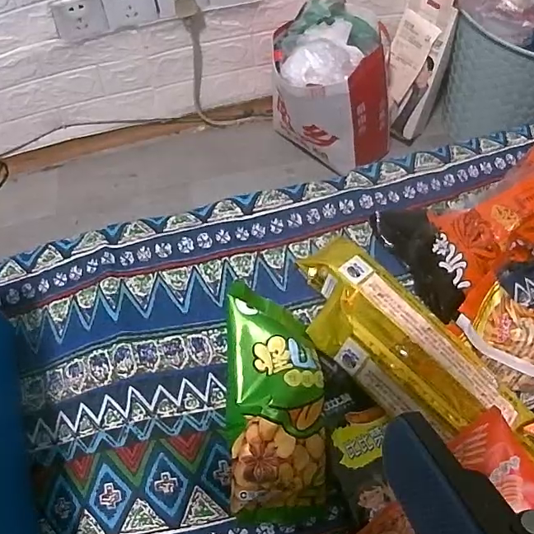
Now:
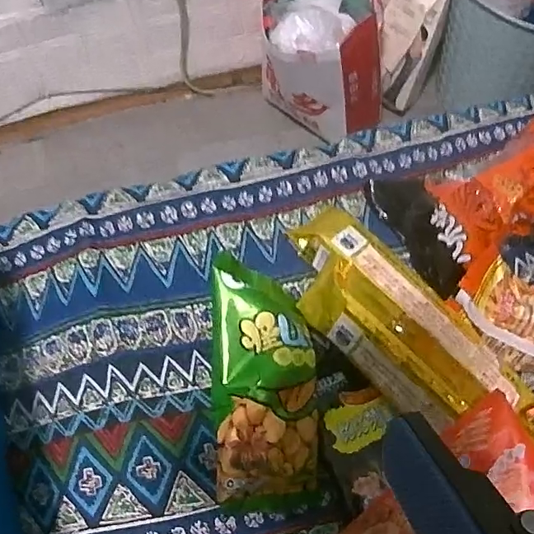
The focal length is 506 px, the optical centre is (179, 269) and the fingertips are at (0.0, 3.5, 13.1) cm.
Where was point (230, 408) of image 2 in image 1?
[244, 425]
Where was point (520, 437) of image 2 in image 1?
[515, 451]
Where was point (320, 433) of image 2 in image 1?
[328, 451]
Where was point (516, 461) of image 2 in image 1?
[511, 473]
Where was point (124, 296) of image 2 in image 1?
[143, 322]
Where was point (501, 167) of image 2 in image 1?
[499, 197]
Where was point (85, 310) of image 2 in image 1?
[106, 335]
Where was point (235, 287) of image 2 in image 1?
[248, 313]
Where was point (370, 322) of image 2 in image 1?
[375, 346]
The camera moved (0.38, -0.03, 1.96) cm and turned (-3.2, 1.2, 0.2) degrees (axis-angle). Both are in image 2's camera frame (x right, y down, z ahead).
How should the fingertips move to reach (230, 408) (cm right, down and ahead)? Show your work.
Match in image 1: (244, 425)
Lens distortion: too large to triangulate
Depth ≈ 24.5 cm
Right of the camera ≈ 2.6 cm
Down from the camera ≈ 6.9 cm
Offset = (right, down, depth) − fingertips = (2.6, 6.9, 24.5) − (0.0, 3.5, 13.1) = (2.6, 3.4, 11.4) cm
Between the fingers? no
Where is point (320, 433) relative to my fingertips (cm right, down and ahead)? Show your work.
Match in image 1: (328, 451)
Lens distortion: too large to triangulate
Depth ≈ 25.8 cm
Right of the camera ≈ 7.7 cm
Down from the camera ≈ 8.9 cm
Offset = (right, down, depth) − fingertips = (7.7, 8.9, 25.8) − (0.0, 3.5, 13.1) = (7.7, 5.4, 12.7) cm
Between the fingers? no
